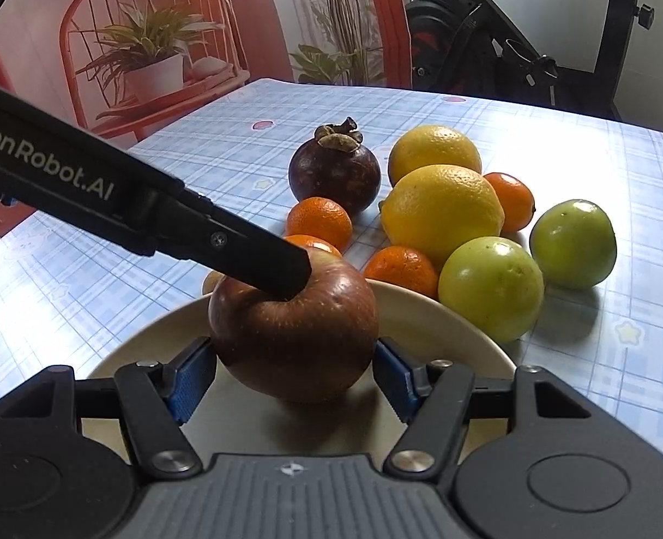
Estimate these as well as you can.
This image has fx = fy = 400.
What's the distance from my viewpoint to the cream plate at x=437, y=326?
A) 9.3 centimetres
B) 5.6 centimetres
C) 3.3 centimetres
D) 15.4 centimetres
D
What's the distance from my viewpoint to the potted plant at x=148, y=64?
A) 73.9 centimetres
B) 125.2 centimetres
C) 211.9 centimetres
A
What's the distance from my viewpoint to the red apple at x=295, y=337?
A) 6.3 centimetres
B) 11.3 centimetres
B
What's the distance from my viewpoint to the spot at x=143, y=277?
A) 90.1 centimetres
B) 47.9 centimetres
C) 169.2 centimetres
D) 25.5 centimetres
D
What's the distance from my viewpoint to the spot at x=101, y=96?
A) 71.9 centimetres
B) 18.8 centimetres
C) 46.0 centimetres
D) 29.4 centimetres
A
What's the distance from my viewpoint to the spot at x=144, y=248?
A) 9.5 centimetres
B) 18.0 centimetres
A
For this photo, is the spot at x=120, y=219 or the spot at x=108, y=70 closer to the camera?
A) the spot at x=120, y=219
B) the spot at x=108, y=70
A
More than 200 centimetres between the camera and the spot at x=369, y=53?
A) No
B) Yes
A
